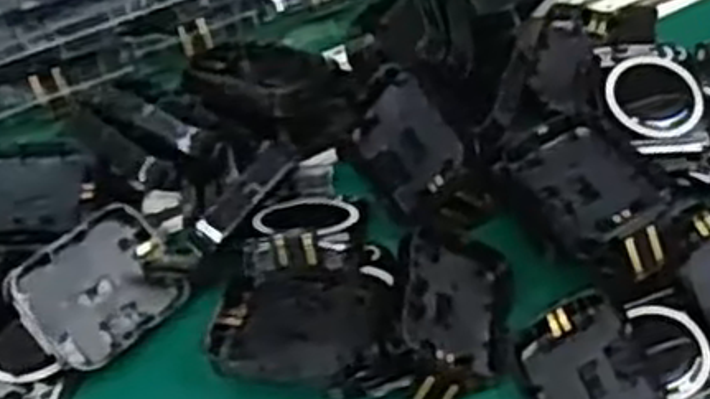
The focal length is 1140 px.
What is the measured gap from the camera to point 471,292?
30.9 centimetres

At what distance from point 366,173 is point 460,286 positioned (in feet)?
0.157

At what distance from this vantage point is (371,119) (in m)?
0.338

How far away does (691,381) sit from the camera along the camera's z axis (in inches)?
11.23

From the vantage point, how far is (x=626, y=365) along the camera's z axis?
0.282m

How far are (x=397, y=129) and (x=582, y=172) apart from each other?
59mm

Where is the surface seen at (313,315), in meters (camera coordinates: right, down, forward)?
(-0.011, 0.030, 0.300)

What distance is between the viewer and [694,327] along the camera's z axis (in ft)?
0.959

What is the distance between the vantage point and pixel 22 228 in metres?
0.326

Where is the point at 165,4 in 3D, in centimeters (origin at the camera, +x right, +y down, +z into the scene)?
(-5.8, -6.0, 35.9)

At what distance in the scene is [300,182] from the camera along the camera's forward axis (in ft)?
1.108

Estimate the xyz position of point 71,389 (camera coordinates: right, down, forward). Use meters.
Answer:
(-0.074, 0.050, 0.305)

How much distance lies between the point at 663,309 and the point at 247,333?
0.359ft

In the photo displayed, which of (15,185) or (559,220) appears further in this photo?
(15,185)

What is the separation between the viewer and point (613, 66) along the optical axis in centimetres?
32.7

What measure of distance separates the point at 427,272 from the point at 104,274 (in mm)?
86

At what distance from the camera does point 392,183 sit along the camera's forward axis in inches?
13.17

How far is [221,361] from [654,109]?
5.56 inches

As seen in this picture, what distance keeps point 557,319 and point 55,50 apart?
17.0 cm
